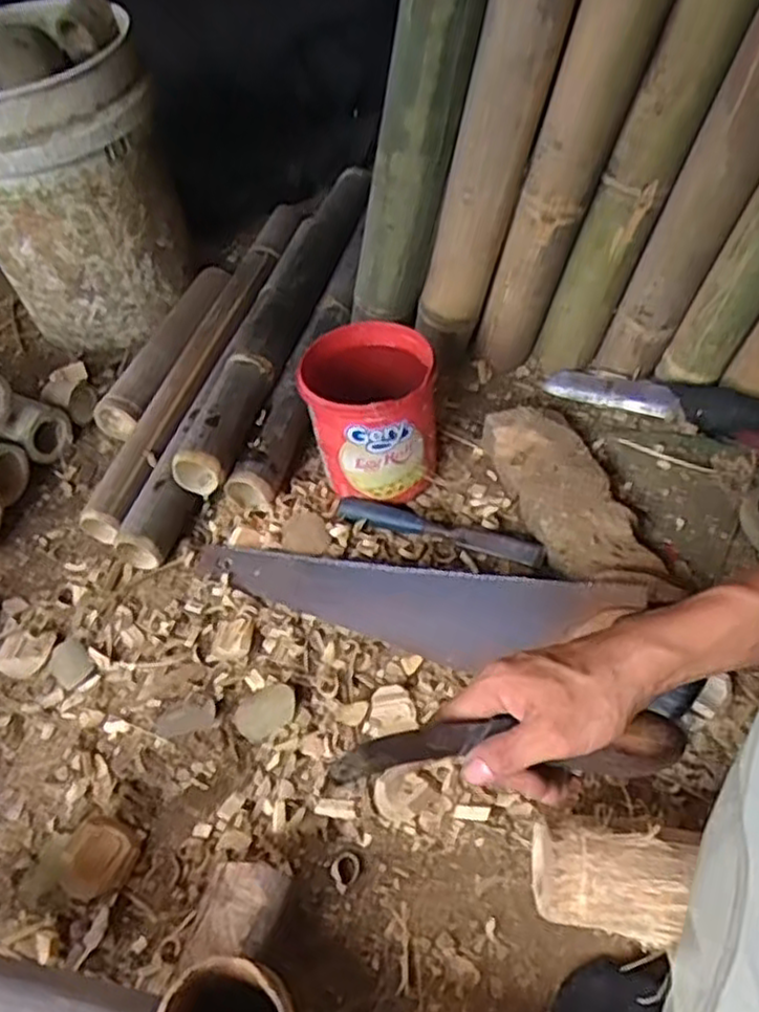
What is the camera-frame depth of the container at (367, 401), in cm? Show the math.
Opposite edges: (367, 321), (367, 498)
Actual size parallel to the image plane ≈ 19.7 cm
Apparent size = 498 - 321 = 177 px
Focal length ≈ 770 px
Depth = focal length · actual size / apparent size = 770 · 19.7 / 177 = 85.7 cm
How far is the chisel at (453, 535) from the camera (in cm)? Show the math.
Opposite edges: (338, 505), (544, 559)
Actual size parallel to the image plane ≈ 23.0 cm
Apparent size = √((544 - 338)² + (559 - 505)²) = 213 px
Depth = focal length · actual size / apparent size = 770 · 23.0 / 213 = 83.1 cm
